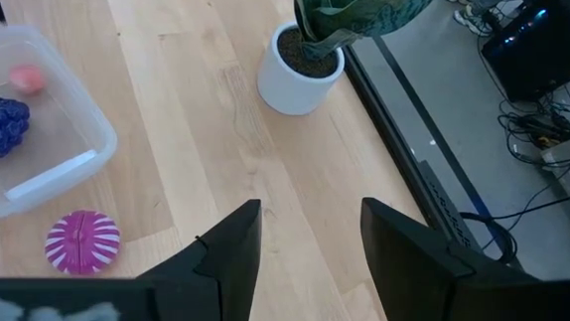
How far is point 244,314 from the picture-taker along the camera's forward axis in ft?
0.269

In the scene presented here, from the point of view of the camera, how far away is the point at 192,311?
0.152 ft

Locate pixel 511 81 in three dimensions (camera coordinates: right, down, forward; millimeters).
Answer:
(1491, -516, 2109)

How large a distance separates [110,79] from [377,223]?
37.7cm

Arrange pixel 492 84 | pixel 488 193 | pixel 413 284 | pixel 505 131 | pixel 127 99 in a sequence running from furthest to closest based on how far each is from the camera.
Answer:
1. pixel 492 84
2. pixel 505 131
3. pixel 488 193
4. pixel 127 99
5. pixel 413 284

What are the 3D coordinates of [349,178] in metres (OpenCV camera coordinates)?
(0.082, 0.023, 0.416)

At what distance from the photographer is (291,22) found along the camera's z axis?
1.287 feet

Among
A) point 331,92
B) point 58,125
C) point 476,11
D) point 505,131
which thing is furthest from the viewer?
point 476,11

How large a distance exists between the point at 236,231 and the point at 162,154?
11.76 inches

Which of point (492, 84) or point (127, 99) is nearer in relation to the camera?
point (127, 99)

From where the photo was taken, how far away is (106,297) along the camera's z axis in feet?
0.112

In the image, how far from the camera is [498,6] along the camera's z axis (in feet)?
7.684

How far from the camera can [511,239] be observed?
49.67 inches

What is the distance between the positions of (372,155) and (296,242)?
6.68 inches

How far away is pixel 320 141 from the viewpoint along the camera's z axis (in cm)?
42.5

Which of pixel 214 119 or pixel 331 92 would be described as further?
pixel 331 92

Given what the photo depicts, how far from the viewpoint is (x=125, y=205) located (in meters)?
0.317

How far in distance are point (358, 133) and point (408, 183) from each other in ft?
0.311

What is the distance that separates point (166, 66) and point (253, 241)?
36.8cm

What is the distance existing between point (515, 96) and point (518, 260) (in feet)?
3.674

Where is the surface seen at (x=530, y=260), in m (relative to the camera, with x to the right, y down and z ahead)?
(1.194, 0.488, 1.571)

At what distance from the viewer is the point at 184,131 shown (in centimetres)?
36.9

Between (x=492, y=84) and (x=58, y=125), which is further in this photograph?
(x=492, y=84)
